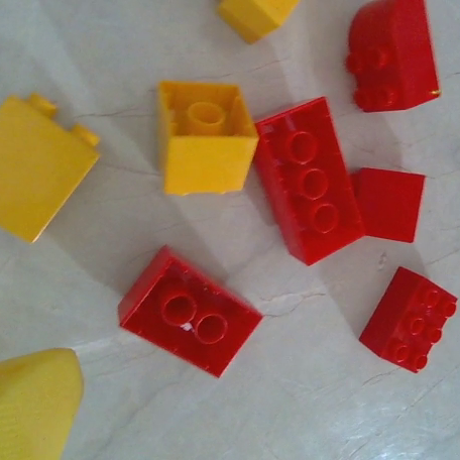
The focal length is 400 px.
gripper aperture needed for the red two-stud lego at (173, 308)?
=> 31 mm.
How much distance separates the camera from the small red lego at (389, 61)?
=> 161 mm.
I'm curious how long the red two-stud lego at (173, 308) is.
=> 49 mm.
Please determine how far apart the small red lego at (389, 61) and the red two-stud lego at (173, 308) are.
=> 133 mm.
